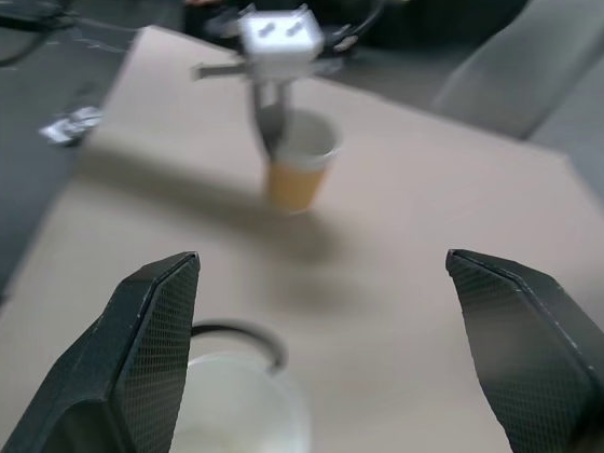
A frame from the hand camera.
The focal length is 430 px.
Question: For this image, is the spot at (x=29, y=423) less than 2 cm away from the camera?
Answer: no

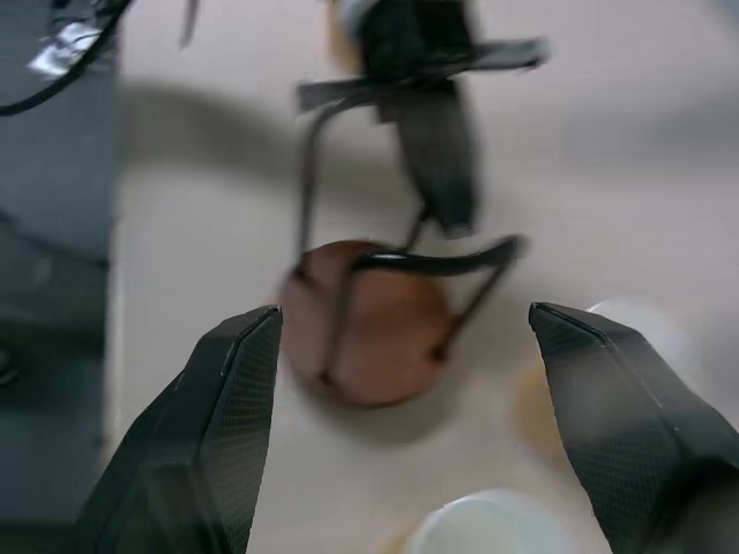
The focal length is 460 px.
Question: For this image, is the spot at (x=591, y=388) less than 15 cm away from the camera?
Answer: yes

